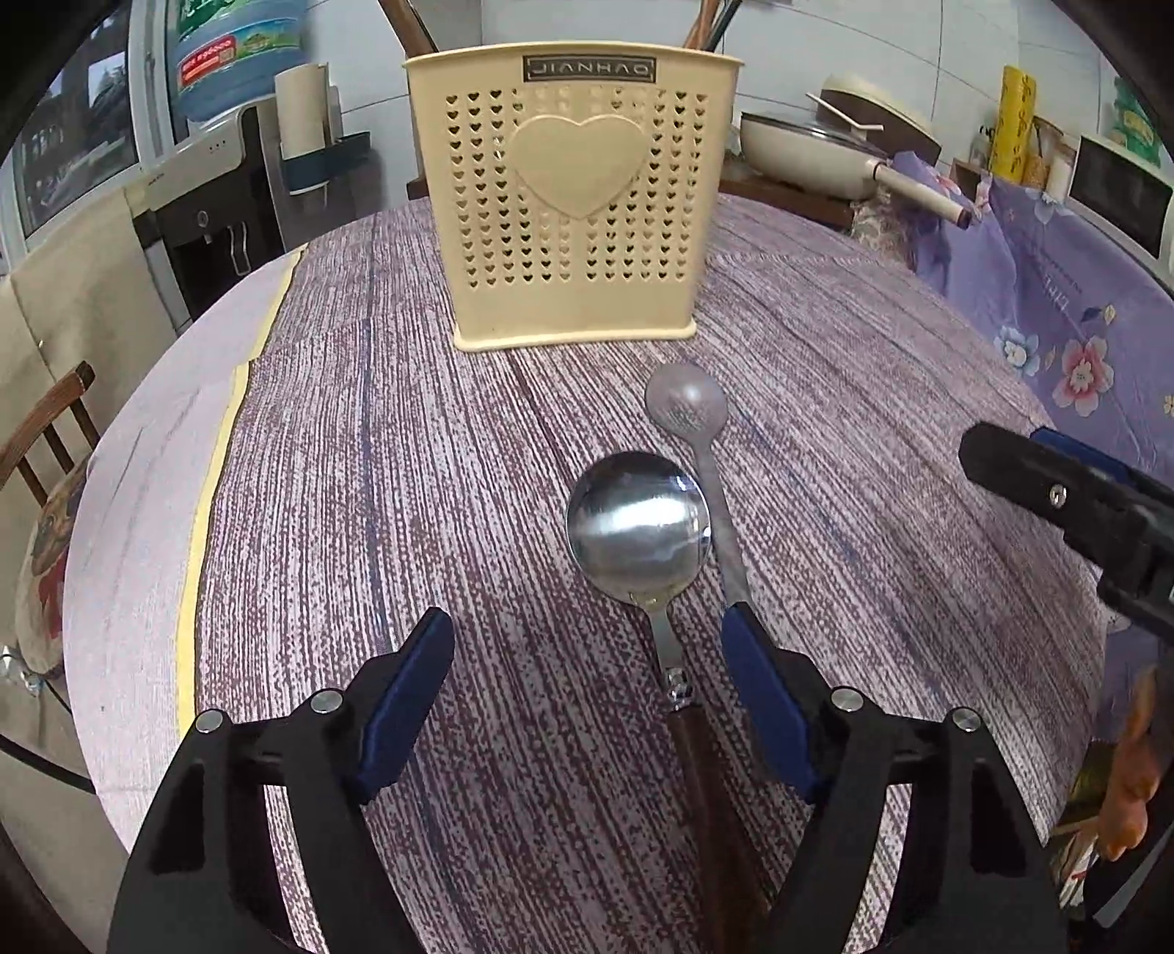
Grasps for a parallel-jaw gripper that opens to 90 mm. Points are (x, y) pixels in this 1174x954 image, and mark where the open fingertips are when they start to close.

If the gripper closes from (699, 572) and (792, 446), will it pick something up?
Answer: No

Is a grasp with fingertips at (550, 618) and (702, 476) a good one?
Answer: Yes

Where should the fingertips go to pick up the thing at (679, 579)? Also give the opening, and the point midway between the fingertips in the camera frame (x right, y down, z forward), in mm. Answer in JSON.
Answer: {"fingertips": [[533, 521], [738, 555]], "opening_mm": 67, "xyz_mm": [15, 15, 142]}

